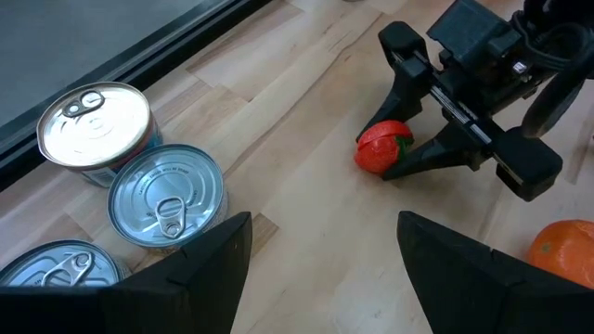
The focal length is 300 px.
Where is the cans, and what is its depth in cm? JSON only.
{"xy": [167, 197], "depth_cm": 22.6}
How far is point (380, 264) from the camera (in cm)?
24.0
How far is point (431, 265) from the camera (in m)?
0.084
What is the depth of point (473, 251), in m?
0.072
